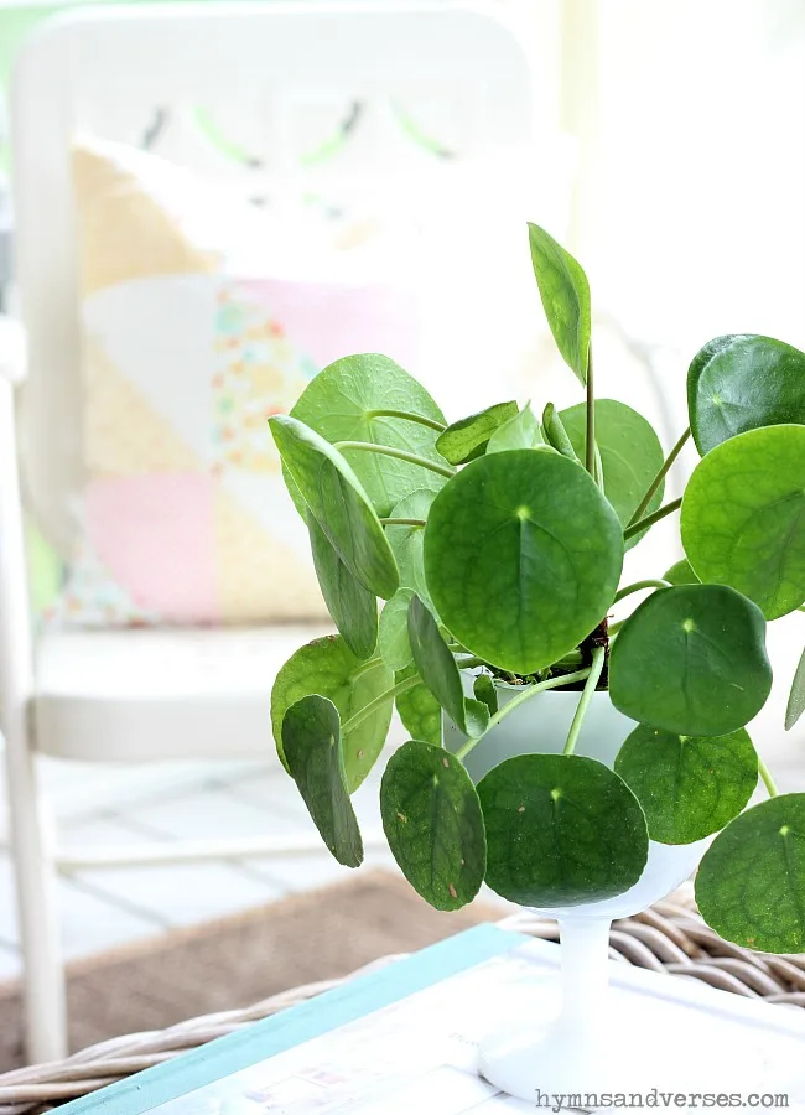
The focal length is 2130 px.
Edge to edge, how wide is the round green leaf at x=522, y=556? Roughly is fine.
~8 cm.
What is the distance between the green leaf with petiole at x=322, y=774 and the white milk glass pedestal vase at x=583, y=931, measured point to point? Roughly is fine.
~17 cm.
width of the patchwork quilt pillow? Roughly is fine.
~39 cm.
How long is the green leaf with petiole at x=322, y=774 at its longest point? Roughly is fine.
~8 cm.
